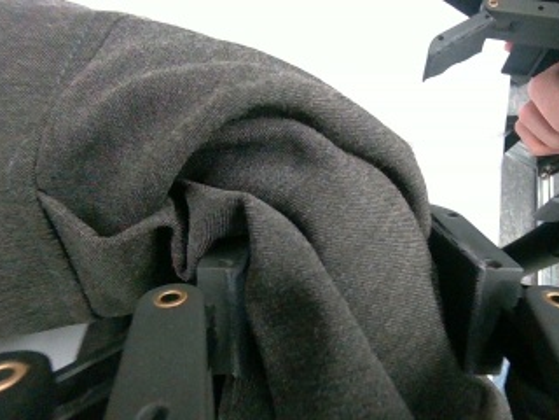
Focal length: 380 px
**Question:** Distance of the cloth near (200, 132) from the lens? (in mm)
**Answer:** 86 millimetres.

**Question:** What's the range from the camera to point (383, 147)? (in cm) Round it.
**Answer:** 8 centimetres.

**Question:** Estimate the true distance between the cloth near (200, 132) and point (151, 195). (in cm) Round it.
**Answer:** 2 centimetres.

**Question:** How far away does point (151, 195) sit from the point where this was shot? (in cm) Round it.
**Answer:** 9 centimetres.

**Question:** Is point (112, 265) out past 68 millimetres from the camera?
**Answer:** Yes.

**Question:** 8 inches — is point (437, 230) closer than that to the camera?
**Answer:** Yes.

